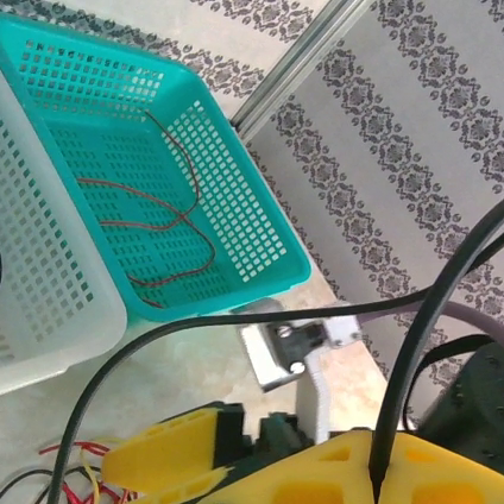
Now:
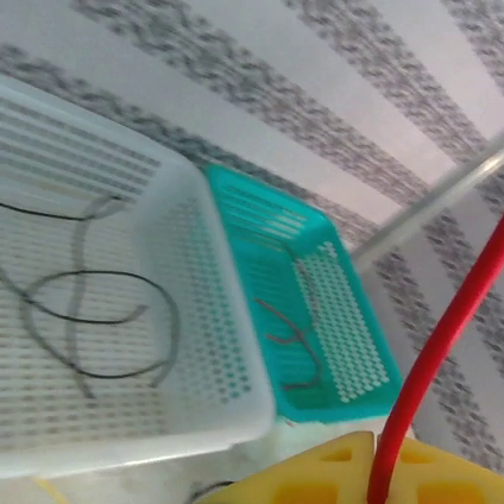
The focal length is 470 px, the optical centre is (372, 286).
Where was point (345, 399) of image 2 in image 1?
[246, 279]
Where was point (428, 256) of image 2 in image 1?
[327, 101]
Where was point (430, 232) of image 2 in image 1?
[326, 72]
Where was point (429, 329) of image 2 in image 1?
[341, 187]
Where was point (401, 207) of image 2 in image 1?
[285, 44]
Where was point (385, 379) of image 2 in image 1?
[283, 251]
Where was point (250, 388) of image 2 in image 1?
[93, 295]
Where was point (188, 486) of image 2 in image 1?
[58, 407]
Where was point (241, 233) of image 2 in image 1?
[79, 104]
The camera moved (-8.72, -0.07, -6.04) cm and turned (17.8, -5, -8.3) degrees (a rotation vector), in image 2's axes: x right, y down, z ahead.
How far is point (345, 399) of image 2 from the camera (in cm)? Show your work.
In image 1: (246, 279)
Lens distortion: small
With the camera's turn undone = (246, 279) rotated by (-17.8, 5, 8.3) degrees = (277, 411)
Disparity in x = 277 - 345 = -68 px
Pixels from centre = 277 - 372 = -95 px
Depth = (focal length * move right - pixels from centre * move ahead) / disparity = (470 * (-8.72) - (-95) * (-6.04)) / (-68) = (-4098.4 - 573.8) / (-68) = -4672.2 / (-68) = 68.7 cm
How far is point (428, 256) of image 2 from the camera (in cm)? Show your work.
In image 1: (327, 101)
Lens distortion: small
With the camera's turn undone = (327, 101) rotated by (-17.8, 5, 8.3) degrees = (385, 254)
Disparity in x = 385 - 428 = -43 px
Pixels from centre = 385 - 372 = 13 px
Depth = (focal length * move right - pixels from centre * move ahead) / disparity = (470 * (-8.72) - 13 * (-6.04)) / (-43) = (-4098.4 - (-78.52)) / (-43) = -4019.88 / (-43) = 93.5 cm
